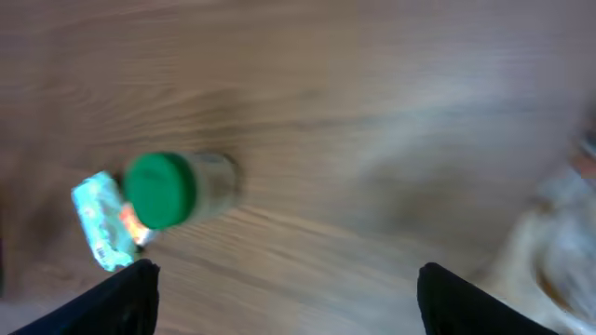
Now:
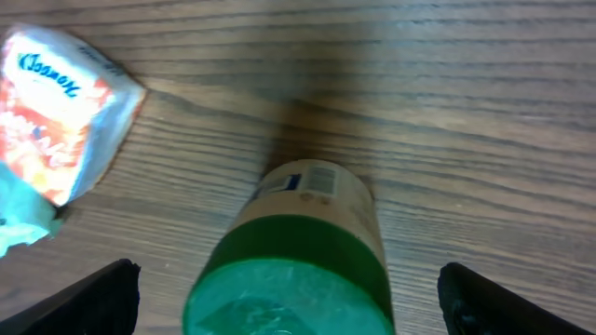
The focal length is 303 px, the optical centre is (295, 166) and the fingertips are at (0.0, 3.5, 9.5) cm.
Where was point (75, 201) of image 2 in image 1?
[147, 245]
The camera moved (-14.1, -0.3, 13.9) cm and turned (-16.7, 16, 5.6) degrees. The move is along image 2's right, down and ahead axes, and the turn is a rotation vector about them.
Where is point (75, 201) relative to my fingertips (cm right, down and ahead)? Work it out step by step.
Match in image 1: (147, 245)
Lens distortion: small
Without the rotation = (147, 245) rotated by (16.7, -16, -5.6) degrees = (38, 182)
Parallax in x = 38 - 75 = -37 px
Pixels from centre = 38 - 295 = -257 px
Depth = (focal length × move right - pixels from centre × move ahead) / parallax = (303 × (-14.1) - (-257) × 13.9) / (-37) = (-4272.3 - (-3572.3)) / (-37) = -700 / (-37) = 18.9 cm
Right of the camera ≈ -13.9 cm
Down from the camera ≈ 2.2 cm
Offset = (right, down, depth) - fingertips = (-13.9, 2.2, 18.9) - (0.0, 3.5, 9.5) = (-13.9, -1.3, 9.4) cm
Would the fingertips close on that exact spot? no
